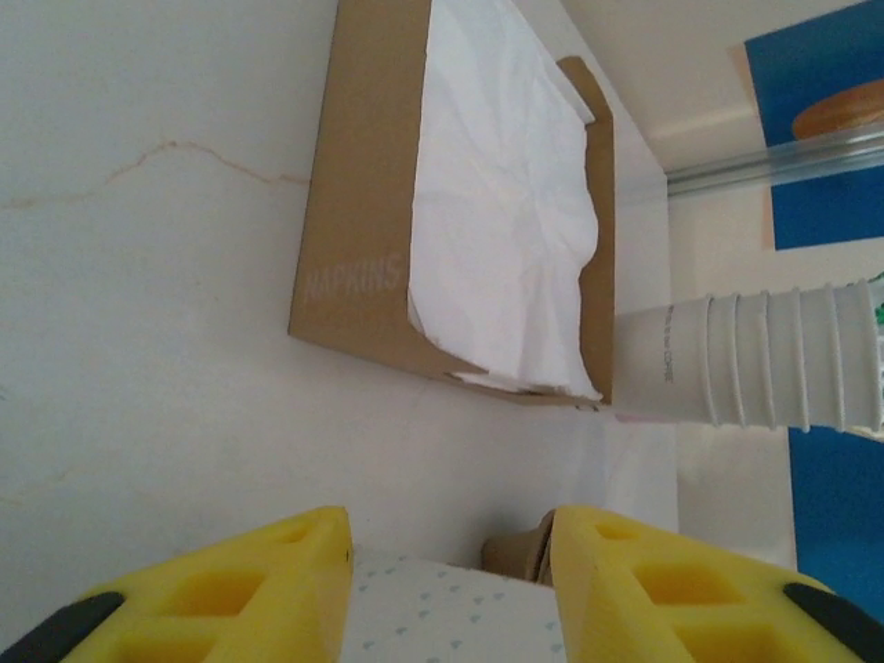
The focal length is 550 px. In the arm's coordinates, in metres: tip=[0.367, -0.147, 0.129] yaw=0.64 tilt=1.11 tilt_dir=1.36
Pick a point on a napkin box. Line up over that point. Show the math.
Napkin box: pixel (456, 209)
Spot straight below the gripper: (129, 495)
Error right in the picture ≈ 0.100 m
Error up in the picture ≈ 0.110 m
Picture right, in the arm's axes = (cos(yaw), sin(yaw)) = (cos(0.64), sin(0.64)) = (0.802, 0.597)
Picture up, in the arm's axes = (-sin(yaw), cos(yaw)) = (-0.597, 0.802)
Move = error right × picture right + error up × picture up = 0.100 × (0.802, 0.597) + 0.110 × (-0.597, 0.802) = (0.015, 0.148) m
Goal = tip + move = (0.367, -0.147) + (0.015, 0.148) = (0.382, 0.001) m
Length of the move = √(0.015² + 0.148²) = 0.149 m
Lined up before the move (within 0.02 m)? 0.149 ≥ 0.02, so no
